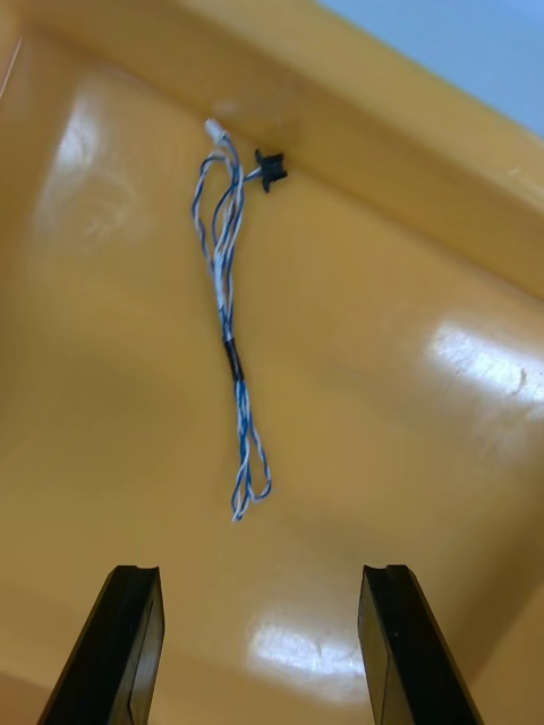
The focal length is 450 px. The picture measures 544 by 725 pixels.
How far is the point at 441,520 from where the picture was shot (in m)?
0.203

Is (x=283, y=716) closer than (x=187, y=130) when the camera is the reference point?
No

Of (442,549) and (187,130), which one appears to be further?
(442,549)

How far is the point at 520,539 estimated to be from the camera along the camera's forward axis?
8.14 inches

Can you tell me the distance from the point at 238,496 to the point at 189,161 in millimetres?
139

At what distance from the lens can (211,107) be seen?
0.509 ft

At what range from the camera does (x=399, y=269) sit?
0.180m

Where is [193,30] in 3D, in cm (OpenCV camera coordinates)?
(-1.8, -8.5, 11.4)

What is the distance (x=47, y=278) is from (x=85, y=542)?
11.7 centimetres

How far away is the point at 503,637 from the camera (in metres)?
0.216

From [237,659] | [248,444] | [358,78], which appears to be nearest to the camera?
[358,78]

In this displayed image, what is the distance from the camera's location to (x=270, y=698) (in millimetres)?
221

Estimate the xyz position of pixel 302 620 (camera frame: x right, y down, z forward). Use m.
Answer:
(0.019, 0.124, 0.212)

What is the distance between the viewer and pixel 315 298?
0.593 feet

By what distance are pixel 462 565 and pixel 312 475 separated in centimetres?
8.7

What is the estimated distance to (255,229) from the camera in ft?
0.574

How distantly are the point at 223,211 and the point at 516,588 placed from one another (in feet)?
0.716

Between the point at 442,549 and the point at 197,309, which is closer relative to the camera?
the point at 197,309

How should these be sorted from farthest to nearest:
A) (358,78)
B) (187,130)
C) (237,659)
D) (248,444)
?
(237,659)
(248,444)
(187,130)
(358,78)

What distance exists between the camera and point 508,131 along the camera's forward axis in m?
0.109

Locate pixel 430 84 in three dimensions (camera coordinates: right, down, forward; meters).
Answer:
(0.040, -0.067, 0.106)

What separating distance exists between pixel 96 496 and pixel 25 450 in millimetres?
36

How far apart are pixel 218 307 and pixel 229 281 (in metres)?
0.011
